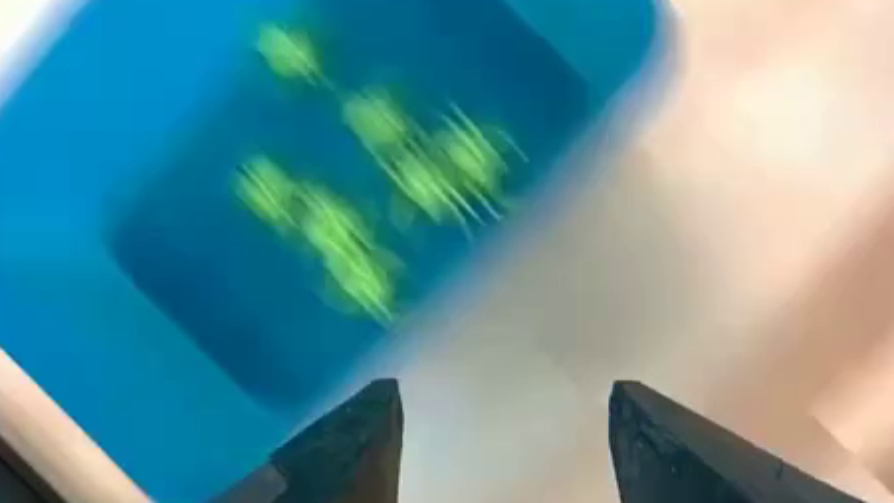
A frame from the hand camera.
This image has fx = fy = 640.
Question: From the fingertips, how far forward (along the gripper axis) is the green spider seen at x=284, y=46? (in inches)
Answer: 5.7 inches.

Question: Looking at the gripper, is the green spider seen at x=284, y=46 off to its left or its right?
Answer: Left.

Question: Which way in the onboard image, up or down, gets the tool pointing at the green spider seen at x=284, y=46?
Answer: Up.

